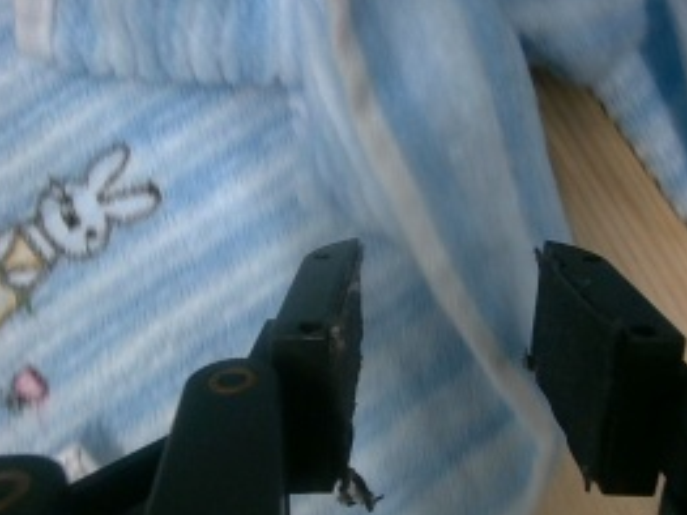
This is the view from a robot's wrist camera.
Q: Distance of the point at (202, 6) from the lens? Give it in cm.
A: About 14.8 centimeters.
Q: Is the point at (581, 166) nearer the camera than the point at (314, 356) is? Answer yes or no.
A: No.
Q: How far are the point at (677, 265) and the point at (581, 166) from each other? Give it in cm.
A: About 3.9 centimeters.
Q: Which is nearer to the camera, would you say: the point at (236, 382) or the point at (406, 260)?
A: The point at (236, 382).
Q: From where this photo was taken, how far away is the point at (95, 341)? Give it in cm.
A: About 14.8 centimeters.
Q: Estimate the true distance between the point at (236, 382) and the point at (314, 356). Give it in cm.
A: About 1.0 centimeters.
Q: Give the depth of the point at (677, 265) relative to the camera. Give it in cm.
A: About 15.1 centimeters.
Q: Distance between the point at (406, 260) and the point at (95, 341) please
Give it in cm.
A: About 8.0 centimeters.
